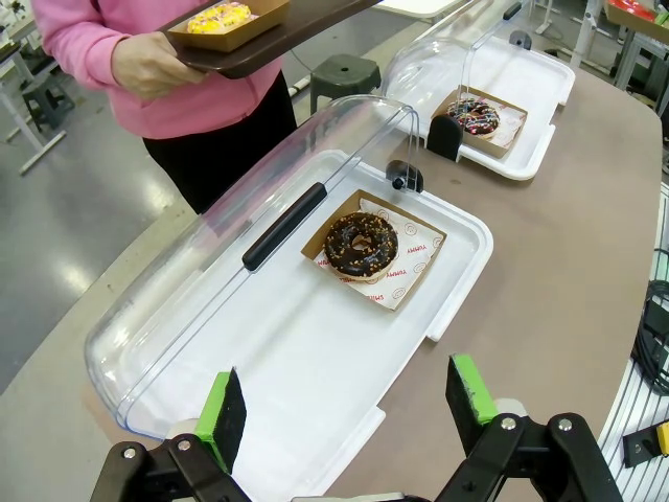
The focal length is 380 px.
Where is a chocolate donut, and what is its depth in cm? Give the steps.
Location: (363, 230)
Endpoints: (329, 230), (392, 262)
Size in the image = sqrt((392 - 329)**2 + (262 - 230)**2) = 71 px
Physical size ~ 9.2 cm
Distance = focal length * physical size / size in the image = 380 * 9.2 / 71 = 49.2 cm
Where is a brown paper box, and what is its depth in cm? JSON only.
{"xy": [312, 248], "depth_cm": 48.3}
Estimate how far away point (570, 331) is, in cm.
42.0
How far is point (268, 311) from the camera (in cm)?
47.0
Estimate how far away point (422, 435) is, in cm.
37.9
